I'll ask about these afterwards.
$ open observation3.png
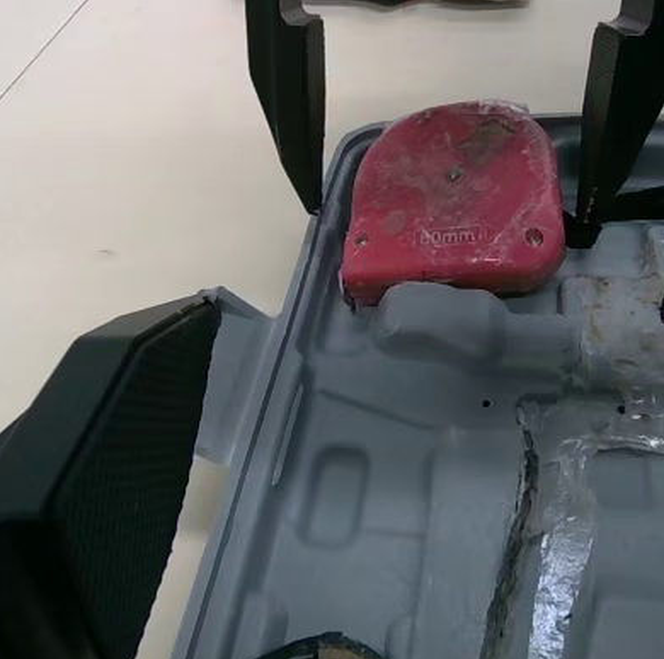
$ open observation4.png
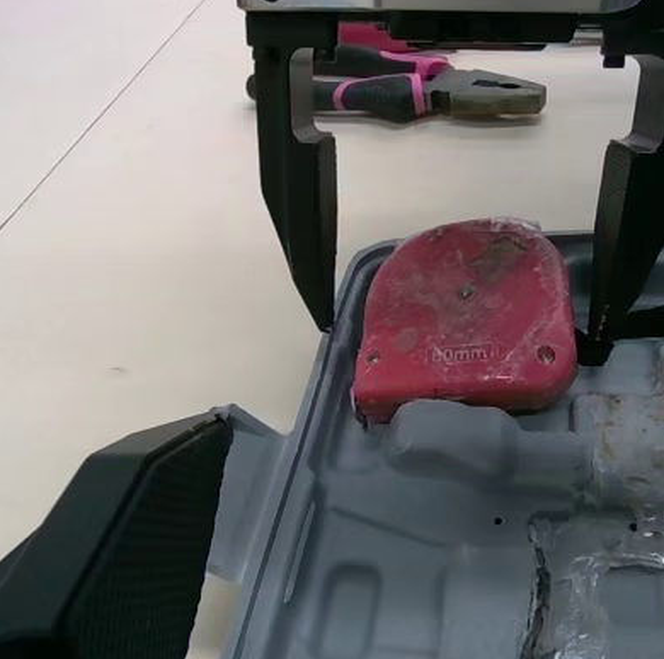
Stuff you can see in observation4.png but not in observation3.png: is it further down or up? up
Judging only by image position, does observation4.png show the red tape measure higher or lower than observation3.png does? lower
